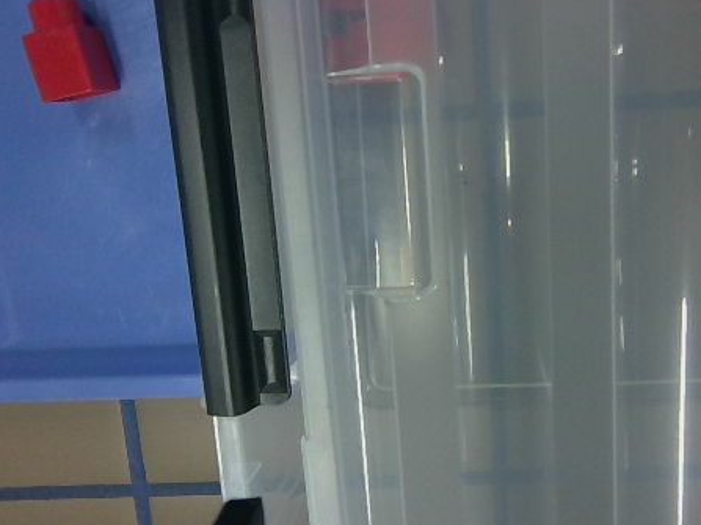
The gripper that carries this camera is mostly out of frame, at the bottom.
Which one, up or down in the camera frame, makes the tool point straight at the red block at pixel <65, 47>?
Up.

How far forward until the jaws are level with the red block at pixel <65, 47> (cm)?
About 25.7 centimetres.

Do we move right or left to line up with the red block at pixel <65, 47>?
Left.

